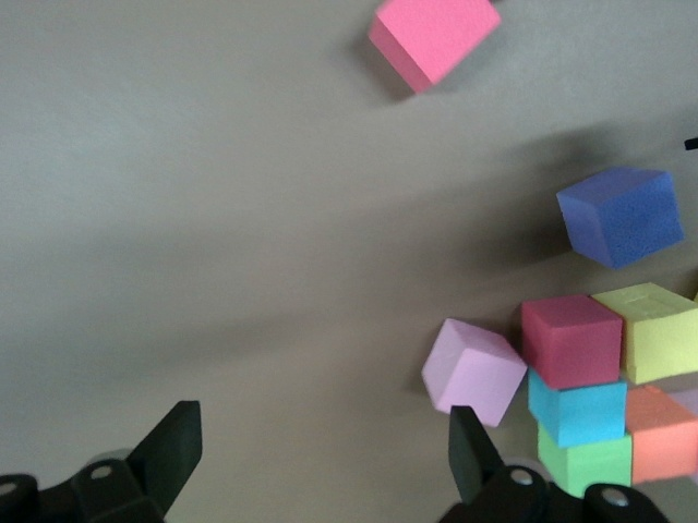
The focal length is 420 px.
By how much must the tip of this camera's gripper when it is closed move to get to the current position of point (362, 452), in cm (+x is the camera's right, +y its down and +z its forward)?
(2.1, 13.4, 27.9)

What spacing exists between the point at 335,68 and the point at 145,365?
321mm

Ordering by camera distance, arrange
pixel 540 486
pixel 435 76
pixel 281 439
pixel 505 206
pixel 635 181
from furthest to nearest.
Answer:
pixel 281 439 > pixel 505 206 > pixel 635 181 > pixel 435 76 > pixel 540 486

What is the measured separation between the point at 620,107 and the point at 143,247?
16.90 inches

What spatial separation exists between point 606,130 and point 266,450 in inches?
17.46

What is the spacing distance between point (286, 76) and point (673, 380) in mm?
486

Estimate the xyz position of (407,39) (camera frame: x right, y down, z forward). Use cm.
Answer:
(3.7, -15.1, 28.0)

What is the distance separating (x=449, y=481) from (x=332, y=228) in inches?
12.13

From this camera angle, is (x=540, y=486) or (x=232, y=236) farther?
(x=232, y=236)

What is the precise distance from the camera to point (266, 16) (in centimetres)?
32.4

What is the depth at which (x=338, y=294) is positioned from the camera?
0.392 meters

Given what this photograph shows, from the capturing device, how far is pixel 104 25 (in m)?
0.321

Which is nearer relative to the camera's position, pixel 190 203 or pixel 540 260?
pixel 190 203

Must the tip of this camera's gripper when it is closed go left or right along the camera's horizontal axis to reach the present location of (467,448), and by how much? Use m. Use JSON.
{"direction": "right", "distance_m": 0.045}

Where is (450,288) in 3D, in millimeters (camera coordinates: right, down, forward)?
(92, 21, 396)

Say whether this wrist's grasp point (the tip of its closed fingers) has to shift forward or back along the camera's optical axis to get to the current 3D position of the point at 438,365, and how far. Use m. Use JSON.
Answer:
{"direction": "forward", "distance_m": 0.220}

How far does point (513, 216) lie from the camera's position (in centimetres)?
38.0

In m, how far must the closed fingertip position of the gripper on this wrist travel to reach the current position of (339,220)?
0.232

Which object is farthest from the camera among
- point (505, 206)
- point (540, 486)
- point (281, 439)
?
point (281, 439)

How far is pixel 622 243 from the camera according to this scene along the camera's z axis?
328 mm

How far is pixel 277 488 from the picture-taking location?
0.451m

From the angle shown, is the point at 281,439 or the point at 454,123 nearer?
the point at 454,123

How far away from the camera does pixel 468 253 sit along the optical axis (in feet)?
1.269

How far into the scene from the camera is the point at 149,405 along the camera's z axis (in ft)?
1.365

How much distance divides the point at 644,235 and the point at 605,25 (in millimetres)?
172

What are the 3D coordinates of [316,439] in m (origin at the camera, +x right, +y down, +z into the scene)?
(-0.037, 0.180, 0.436)

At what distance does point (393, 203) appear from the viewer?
37.1 cm
